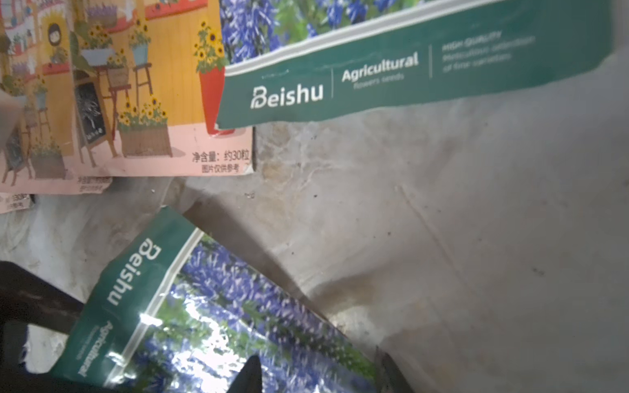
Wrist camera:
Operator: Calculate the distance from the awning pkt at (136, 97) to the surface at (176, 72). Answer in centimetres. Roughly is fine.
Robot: around 3 centimetres
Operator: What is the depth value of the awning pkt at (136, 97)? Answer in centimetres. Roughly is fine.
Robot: around 13 centimetres
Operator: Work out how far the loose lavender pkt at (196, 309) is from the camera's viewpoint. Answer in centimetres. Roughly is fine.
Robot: around 11 centimetres
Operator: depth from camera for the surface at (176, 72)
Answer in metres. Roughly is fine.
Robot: around 0.12 metres
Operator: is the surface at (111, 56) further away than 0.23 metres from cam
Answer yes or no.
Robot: no
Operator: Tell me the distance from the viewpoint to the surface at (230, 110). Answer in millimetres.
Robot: around 111 millimetres
